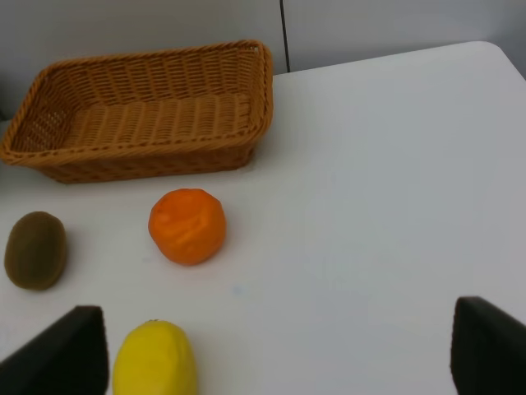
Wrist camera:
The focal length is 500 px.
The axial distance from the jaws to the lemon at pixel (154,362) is 0.18 m.
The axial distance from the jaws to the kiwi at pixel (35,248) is 0.32 m.
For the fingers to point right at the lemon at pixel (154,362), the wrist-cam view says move down.
